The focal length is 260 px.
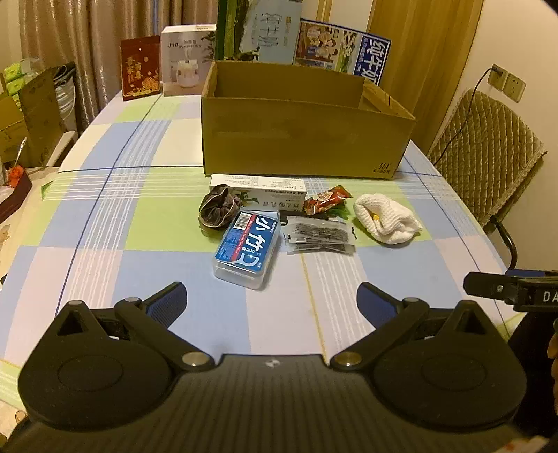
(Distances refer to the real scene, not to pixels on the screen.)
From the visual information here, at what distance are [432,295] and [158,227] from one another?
1.223ft

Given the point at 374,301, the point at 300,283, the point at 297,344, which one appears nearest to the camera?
the point at 374,301

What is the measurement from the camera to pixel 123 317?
7.6 cm

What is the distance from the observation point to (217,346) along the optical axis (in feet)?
0.733

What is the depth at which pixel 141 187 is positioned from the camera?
0.361 m

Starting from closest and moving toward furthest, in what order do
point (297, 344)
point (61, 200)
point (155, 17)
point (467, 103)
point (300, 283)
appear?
point (297, 344), point (300, 283), point (61, 200), point (467, 103), point (155, 17)

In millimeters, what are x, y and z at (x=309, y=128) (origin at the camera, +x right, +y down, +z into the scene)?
(53, -132, 352)

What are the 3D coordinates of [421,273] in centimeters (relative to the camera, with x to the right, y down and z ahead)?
(20.5, 7.2, 31.2)

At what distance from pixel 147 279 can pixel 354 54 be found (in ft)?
2.438

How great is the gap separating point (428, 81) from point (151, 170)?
1012 millimetres

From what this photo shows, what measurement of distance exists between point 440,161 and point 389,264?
33.66 inches

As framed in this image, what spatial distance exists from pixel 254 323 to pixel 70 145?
1.459m

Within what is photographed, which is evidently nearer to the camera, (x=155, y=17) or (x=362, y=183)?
(x=362, y=183)

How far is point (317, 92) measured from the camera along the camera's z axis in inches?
20.24

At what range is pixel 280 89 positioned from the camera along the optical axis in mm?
501

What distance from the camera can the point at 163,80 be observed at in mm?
560

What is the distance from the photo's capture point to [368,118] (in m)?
0.347

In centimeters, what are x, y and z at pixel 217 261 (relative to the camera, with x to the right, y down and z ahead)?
(-5.6, 4.1, 25.8)

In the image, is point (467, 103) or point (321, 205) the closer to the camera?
point (321, 205)

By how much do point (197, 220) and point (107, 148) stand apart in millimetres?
278

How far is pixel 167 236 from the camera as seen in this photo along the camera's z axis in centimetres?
30.7

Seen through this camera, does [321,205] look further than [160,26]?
No

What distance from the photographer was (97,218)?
0.307 m
